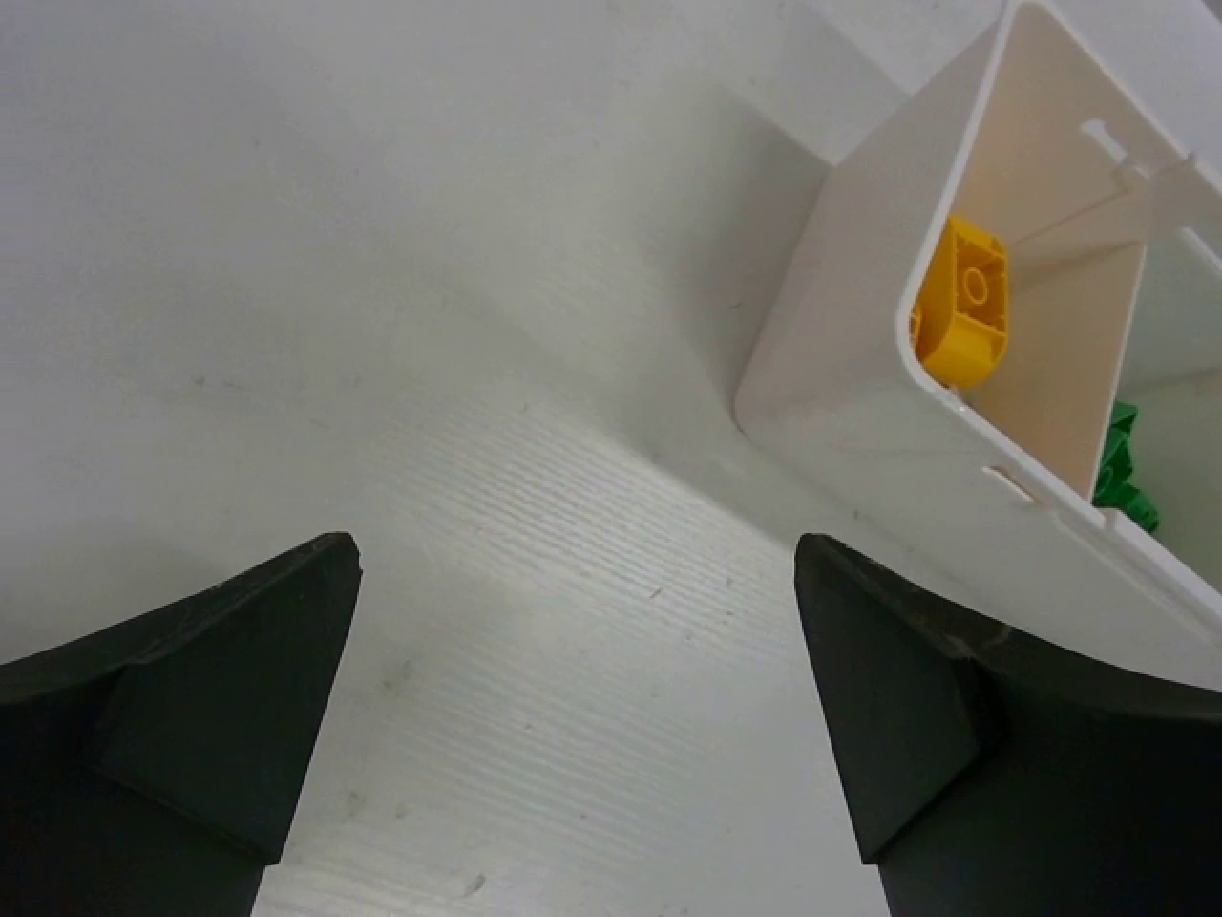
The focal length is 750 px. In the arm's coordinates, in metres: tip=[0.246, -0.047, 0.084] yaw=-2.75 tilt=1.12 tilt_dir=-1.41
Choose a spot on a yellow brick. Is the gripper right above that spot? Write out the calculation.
Yellow brick: pixel (959, 308)
Where the gripper would land: (480, 568)
Error right in the image ≈ 0.158 m
Error up in the image ≈ 0.091 m
Image right, in the arm's axes = (cos(yaw), sin(yaw)) = (cos(-2.75), sin(-2.75)) = (-0.924, -0.382)
Image up, in the arm's axes = (-sin(yaw), cos(yaw)) = (0.382, -0.924)
Move = error right × image right + error up × image up = 0.158 × (-0.924, -0.382) + 0.091 × (0.382, -0.924) = (-0.111, -0.144) m
Goal = tip + move = (0.246, -0.047) + (-0.111, -0.144) = (0.135, -0.191) m
Length of the move = √((-0.111)² + (-0.144)²) = 0.182 m
Lined up (within 0.02 m)? 0.182 ≥ 0.02, so no
